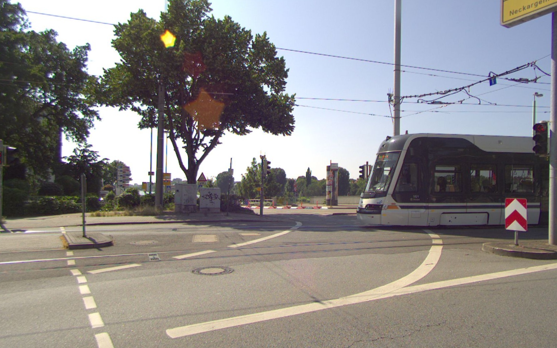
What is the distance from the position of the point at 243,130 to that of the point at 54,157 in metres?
19.8

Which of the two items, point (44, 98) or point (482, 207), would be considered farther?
point (44, 98)

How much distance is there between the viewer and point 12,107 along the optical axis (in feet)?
88.4

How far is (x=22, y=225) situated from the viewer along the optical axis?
12451 millimetres

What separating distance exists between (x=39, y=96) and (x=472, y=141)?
42.1 meters

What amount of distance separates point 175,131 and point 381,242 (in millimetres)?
19743

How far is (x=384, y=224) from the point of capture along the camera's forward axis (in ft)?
46.4

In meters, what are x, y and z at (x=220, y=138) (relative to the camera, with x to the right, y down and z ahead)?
(-4.31, -2.49, 26.31)

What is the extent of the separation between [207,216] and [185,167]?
31.7ft

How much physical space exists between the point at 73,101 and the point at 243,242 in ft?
107

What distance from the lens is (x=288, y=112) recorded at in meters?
25.7

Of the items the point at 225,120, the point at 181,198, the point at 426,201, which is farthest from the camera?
the point at 225,120

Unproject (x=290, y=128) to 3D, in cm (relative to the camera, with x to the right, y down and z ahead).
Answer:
(82, -320, 2590)

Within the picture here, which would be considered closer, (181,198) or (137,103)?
(181,198)

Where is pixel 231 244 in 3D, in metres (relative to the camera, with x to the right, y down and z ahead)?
(-1.20, 1.74, 9.05)

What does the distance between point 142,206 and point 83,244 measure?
10390 millimetres

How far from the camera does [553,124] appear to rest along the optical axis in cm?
920

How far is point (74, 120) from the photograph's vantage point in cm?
3997

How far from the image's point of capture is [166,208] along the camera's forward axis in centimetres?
1896

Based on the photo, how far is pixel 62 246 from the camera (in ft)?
26.9

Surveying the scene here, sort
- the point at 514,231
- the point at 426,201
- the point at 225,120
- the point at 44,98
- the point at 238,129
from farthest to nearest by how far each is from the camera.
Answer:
1. the point at 44,98
2. the point at 238,129
3. the point at 225,120
4. the point at 426,201
5. the point at 514,231

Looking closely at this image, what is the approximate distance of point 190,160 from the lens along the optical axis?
2489 centimetres

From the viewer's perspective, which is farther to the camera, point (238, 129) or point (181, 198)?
point (238, 129)
